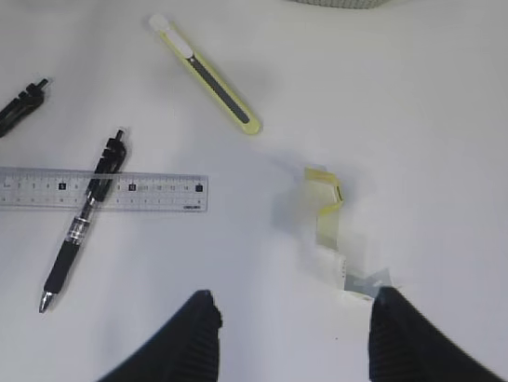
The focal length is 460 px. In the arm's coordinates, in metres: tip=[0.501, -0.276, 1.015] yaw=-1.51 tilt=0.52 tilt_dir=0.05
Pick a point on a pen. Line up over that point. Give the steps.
Pen: at (114, 153)
Going straight down, the gripper lands at: (285, 267)
Offset right in the picture ≈ -0.132 m
Offset up in the picture ≈ 0.089 m
Picture right, in the arm's axes = (cos(yaw), sin(yaw)) = (cos(-1.51), sin(-1.51)) = (0.061, -0.998)
Picture up, in the arm's axes = (-sin(yaw), cos(yaw)) = (0.998, 0.061)
Move = offset right × picture right + offset up × picture up = -0.132 × (0.061, -0.998) + 0.089 × (0.998, 0.061) = (0.081, 0.137) m
New position = tip + move = (0.501, -0.276) + (0.081, 0.137) = (0.582, -0.139) m
Length of the move = √(0.081² + 0.137²) = 0.159 m
Lined up before moving (within 0.02 m)? 0.159 ≥ 0.02, so no
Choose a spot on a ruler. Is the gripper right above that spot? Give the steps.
Ruler: at (21, 188)
Going straight down, the gripper lands at: (285, 267)
Offset right in the picture ≈ -0.195 m
Offset up in the picture ≈ 0.060 m
Picture right, in the arm's axes = (cos(yaw), sin(yaw)) = (cos(-1.51), sin(-1.51)) = (0.061, -0.998)
Picture up, in the arm's axes = (-sin(yaw), cos(yaw)) = (0.998, 0.061)
Move = offset right × picture right + offset up × picture up = -0.195 × (0.061, -0.998) + 0.060 × (0.998, 0.061) = (0.048, 0.198) m
New position = tip + move = (0.501, -0.276) + (0.048, 0.198) = (0.549, -0.078) m
Length of the move = √(0.048² + 0.198²) = 0.204 m
Lined up (within 0.02 m)? 0.204 ≥ 0.02, so no
